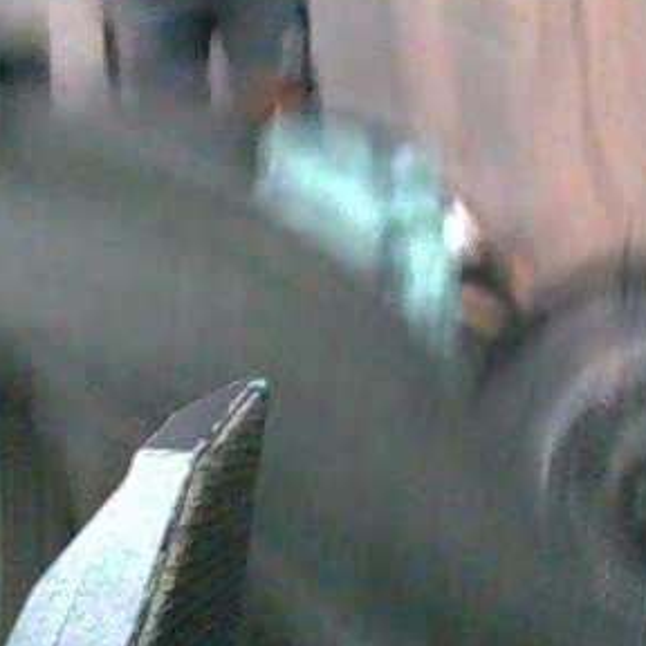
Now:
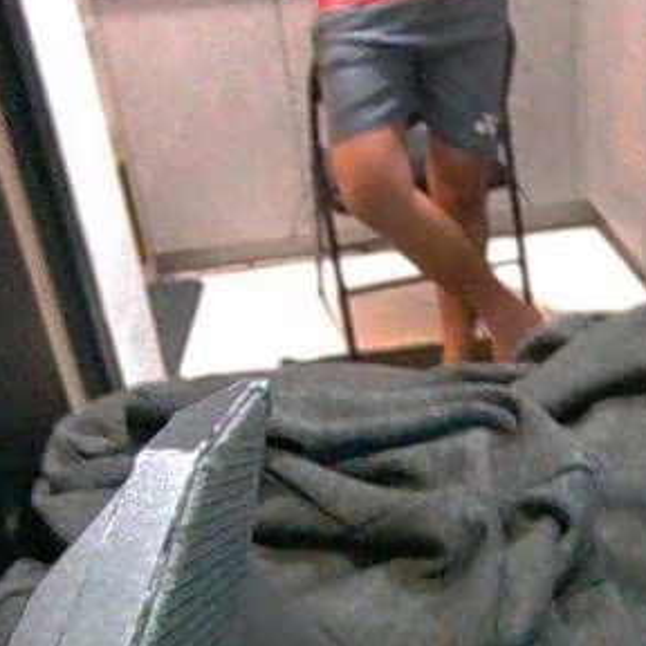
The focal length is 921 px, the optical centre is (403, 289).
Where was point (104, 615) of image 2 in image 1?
on the gripper
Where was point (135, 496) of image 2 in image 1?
on the gripper
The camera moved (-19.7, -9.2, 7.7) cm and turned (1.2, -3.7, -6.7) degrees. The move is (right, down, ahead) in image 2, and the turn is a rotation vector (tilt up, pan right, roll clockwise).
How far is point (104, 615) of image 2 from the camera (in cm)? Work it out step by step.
Same point in image 1: it moves with the camera, so can't triangulate
Depth by eye ~ 7.2 cm
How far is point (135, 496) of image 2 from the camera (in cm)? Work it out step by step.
Same point in image 1: it moves with the camera, so can't triangulate
Depth by eye ~ 8.7 cm
